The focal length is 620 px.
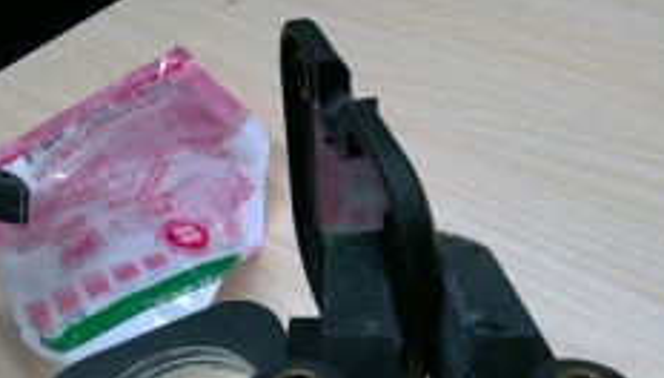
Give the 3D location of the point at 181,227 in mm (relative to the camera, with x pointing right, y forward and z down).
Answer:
(-69, 290, 18)

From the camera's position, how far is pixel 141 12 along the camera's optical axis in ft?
1.745

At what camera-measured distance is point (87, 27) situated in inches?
21.00

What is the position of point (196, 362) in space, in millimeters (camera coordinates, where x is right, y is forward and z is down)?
(-38, 172, 49)

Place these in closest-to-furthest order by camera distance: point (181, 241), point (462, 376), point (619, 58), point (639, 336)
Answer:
point (462, 376)
point (639, 336)
point (181, 241)
point (619, 58)

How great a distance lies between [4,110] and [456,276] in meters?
0.459

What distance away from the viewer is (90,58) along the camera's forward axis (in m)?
0.492

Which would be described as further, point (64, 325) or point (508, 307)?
point (64, 325)

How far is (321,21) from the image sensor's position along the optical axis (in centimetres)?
45.7

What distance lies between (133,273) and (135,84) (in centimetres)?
17.5

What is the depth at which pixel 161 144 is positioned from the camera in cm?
33.6

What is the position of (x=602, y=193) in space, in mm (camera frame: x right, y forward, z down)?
(125, 285, 2)

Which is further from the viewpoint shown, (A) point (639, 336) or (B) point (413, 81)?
(B) point (413, 81)

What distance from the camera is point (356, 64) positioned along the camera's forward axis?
0.407 metres

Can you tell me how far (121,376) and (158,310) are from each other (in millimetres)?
79

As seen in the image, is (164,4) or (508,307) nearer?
(508,307)

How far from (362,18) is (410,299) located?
38.4 centimetres

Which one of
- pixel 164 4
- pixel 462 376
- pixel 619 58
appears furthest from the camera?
pixel 164 4

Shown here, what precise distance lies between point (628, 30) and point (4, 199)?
347mm

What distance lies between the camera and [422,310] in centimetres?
8.7

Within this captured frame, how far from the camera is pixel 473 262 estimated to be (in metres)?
0.092

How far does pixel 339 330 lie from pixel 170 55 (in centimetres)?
37.8

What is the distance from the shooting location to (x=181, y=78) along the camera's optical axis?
1.309ft
